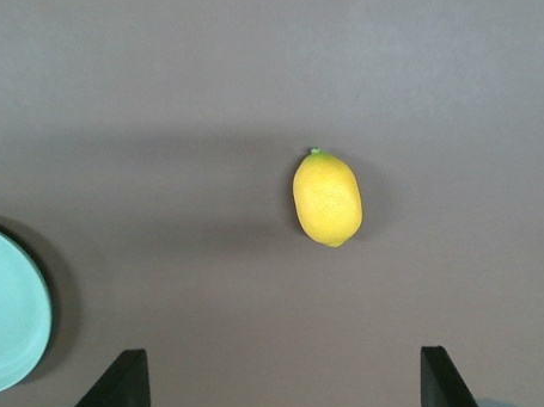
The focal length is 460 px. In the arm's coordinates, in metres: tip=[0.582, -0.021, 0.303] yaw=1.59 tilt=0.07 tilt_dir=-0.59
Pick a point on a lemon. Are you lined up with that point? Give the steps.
Lemon: at (325, 189)
Going straight down, the gripper lands at: (312, 203)
Offset right in the image: about 0.012 m
Offset up in the image: about 0.013 m
Image right, in the arm's axes = (cos(yaw), sin(yaw)) = (cos(1.59), sin(1.59)) = (-0.019, 1.000)
Image up, in the arm's axes = (-sin(yaw), cos(yaw)) = (-1.000, -0.019)
Move = offset right * image right + offset up * image up = 0.012 * (-0.019, 1.000) + 0.013 * (-1.000, -0.019) = (-0.013, 0.012) m
Goal = tip + move = (0.582, -0.021) + (-0.013, 0.012) = (0.569, -0.009) m
Distance to move = sqrt((-0.013)^2 + 0.012^2) = 0.018 m
Lined up (within 0.02 m)? 0.018 < 0.02, so yes
